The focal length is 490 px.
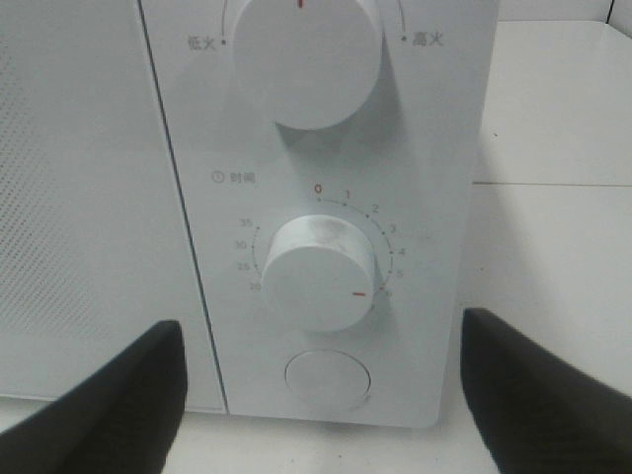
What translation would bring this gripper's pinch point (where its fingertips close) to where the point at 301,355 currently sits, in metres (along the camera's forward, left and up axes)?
(0.079, 0.006, -0.024)

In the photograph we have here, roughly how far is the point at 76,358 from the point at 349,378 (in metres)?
0.120

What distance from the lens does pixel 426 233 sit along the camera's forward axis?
162 mm

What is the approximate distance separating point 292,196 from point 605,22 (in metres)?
0.939

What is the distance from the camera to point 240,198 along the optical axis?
6.36 inches

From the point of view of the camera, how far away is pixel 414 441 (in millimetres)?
235

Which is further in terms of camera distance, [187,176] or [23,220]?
[23,220]

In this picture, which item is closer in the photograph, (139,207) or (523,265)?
(139,207)

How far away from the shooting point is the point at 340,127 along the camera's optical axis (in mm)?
144

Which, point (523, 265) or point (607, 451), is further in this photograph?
point (523, 265)

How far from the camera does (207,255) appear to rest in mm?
176

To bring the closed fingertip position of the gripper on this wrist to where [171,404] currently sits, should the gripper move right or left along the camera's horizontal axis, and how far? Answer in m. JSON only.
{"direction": "left", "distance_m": 0.031}

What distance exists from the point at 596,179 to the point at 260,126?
0.394 metres

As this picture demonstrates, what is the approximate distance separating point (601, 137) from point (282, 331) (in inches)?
18.01

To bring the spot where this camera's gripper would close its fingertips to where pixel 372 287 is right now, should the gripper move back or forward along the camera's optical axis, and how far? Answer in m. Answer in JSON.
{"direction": "forward", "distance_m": 0.035}

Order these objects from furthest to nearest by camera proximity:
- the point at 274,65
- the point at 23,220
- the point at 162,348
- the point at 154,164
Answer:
the point at 23,220
the point at 154,164
the point at 274,65
the point at 162,348

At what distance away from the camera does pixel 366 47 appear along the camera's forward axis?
0.387 ft

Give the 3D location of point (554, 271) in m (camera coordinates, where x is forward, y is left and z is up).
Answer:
(0.337, -0.161, -0.035)

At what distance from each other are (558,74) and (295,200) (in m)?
0.637

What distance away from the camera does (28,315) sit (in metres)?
0.207

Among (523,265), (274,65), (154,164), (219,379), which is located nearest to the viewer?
(274,65)

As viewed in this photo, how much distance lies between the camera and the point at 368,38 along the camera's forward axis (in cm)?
11.7

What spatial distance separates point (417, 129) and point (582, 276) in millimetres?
249

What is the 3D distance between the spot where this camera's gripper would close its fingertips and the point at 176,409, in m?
0.035

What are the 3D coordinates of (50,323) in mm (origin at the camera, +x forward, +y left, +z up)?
(208, 111, -43)

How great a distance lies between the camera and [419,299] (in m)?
0.178

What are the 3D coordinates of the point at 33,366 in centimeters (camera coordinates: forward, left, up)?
(22.5, 12.8, -6.7)
